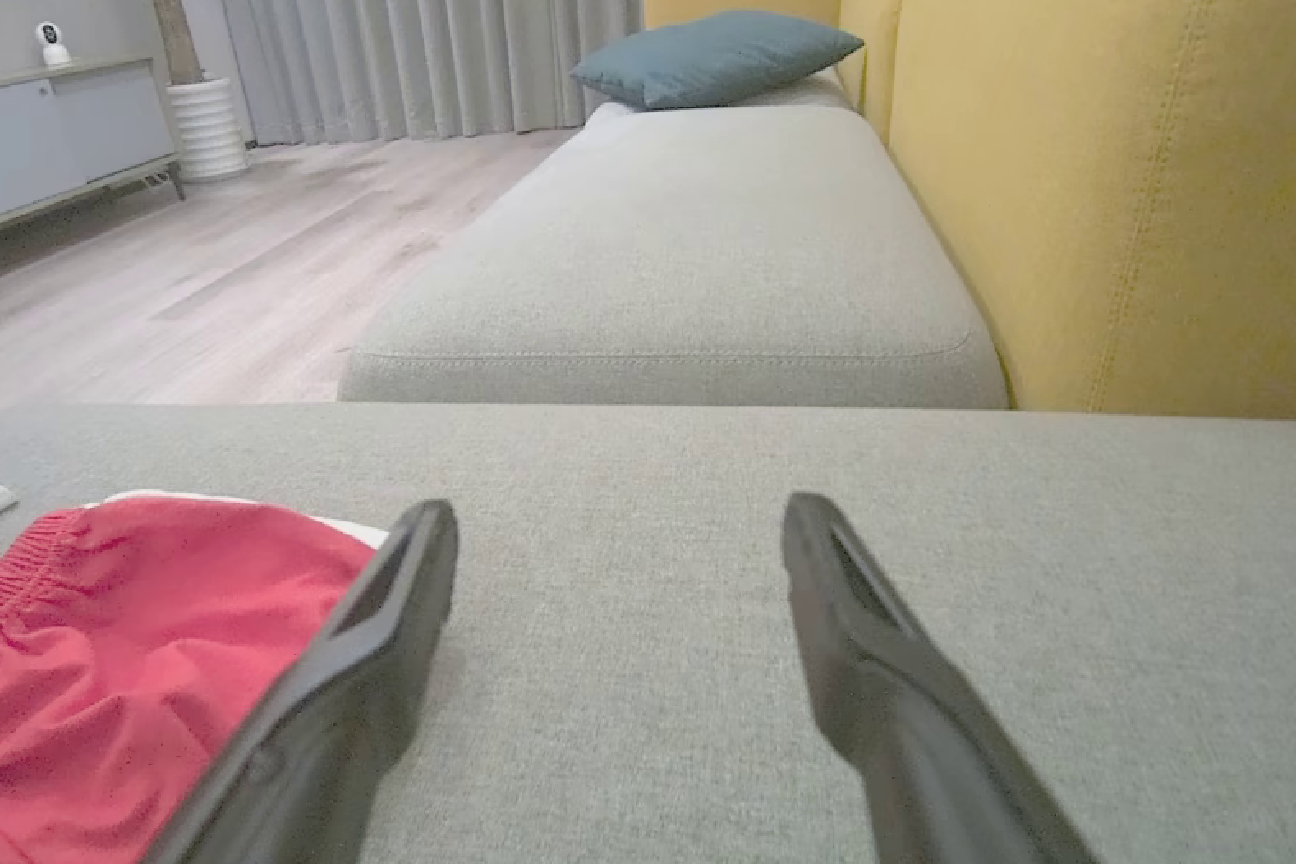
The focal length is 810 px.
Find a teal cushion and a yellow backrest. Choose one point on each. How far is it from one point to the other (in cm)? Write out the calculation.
Teal cushion: pixel (707, 61), depth ≈ 157.3 cm
Yellow backrest: pixel (1275, 135), depth ≈ 43.0 cm
Offset in the image plane ≈ 62.4 cm
Depth offset = 157.3 - 43.0 = 114.3 cm
Total distance = √(offset in the image plane² + depth offset²) = √(62.4² + 114.3²) = 130.2 cm
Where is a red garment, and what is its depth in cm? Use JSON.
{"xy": [5, 735], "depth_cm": 22.4}
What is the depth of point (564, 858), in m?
0.225
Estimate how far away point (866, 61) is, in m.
1.649
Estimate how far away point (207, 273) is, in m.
2.134
